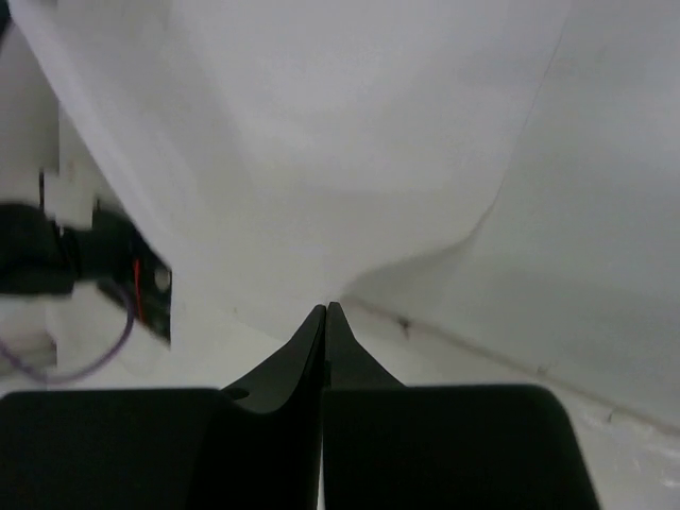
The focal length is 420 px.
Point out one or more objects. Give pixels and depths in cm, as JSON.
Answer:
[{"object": "clothes", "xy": [351, 138], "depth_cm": 26.7}]

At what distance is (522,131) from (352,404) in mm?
205

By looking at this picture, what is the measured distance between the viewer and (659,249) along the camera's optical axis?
0.570 ft

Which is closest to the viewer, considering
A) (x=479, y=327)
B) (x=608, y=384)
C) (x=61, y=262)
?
(x=608, y=384)

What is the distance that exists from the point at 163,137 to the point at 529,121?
0.337m

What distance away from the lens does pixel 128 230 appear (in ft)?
1.476

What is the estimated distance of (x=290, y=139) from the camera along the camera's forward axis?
30.0 centimetres

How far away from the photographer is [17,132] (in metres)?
0.619

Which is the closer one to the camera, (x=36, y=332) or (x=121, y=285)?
(x=121, y=285)

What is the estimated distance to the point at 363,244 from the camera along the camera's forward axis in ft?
0.883

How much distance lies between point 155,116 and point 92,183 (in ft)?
0.564

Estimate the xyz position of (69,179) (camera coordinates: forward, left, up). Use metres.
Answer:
(0.558, 0.368, 0.108)

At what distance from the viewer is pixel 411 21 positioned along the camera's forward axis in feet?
0.762

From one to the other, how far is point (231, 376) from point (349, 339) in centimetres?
29.1

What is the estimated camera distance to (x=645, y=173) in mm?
174

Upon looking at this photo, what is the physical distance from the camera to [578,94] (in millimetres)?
186

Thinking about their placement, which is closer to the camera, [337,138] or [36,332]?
[337,138]

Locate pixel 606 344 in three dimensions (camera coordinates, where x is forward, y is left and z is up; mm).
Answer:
(189, -121, -39)
